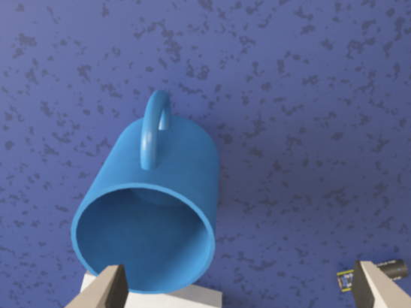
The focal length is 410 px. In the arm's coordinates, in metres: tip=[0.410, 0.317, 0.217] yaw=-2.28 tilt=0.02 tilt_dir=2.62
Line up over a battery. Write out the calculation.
Battery: at (387, 267)
Where the gripper would land: (235, 80)
Gap right in the image ≈ 0.146 m
Gap up in the image ≈ -0.184 m
Image right, in the arm's axes = (cos(yaw), sin(yaw)) = (cos(-2.28), sin(-2.28)) = (-0.651, -0.759)
Image up, in the arm's axes = (-sin(yaw), cos(yaw)) = (0.759, -0.651)
Move = gap right · image right + gap up · image up = 0.146 · (-0.651, -0.759) + (-0.184) · (0.759, -0.651) = (-0.235, 0.009) m
New position = tip + move = (0.410, 0.317) + (-0.235, 0.009) = (0.175, 0.326) m
Distance to move = √((-0.235)² + 0.009²) = 0.235 m
Lined up to begin with (within 0.02 m)? 0.235 ≥ 0.02, so no
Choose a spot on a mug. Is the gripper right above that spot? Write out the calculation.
Mug: at (150, 217)
Where the gripper would land: (235, 80)
Gap right in the image ≈ -0.074 m
Gap up in the image ≈ -0.111 m
Image right, in the arm's axes = (cos(yaw), sin(yaw)) = (cos(-2.28), sin(-2.28)) = (-0.651, -0.759)
Image up, in the arm's axes = (-sin(yaw), cos(yaw)) = (0.759, -0.651)
Move = gap right · image right + gap up · image up = -0.074 · (-0.651, -0.759) + (-0.111) · (0.759, -0.651) = (-0.036, 0.128) m
New position = tip + move = (0.410, 0.317) + (-0.036, 0.128) = (0.374, 0.445) m
Distance to move = √((-0.036)² + 0.128²) = 0.133 m
Lined up (within 0.02 m)? 0.133 ≥ 0.02, so no
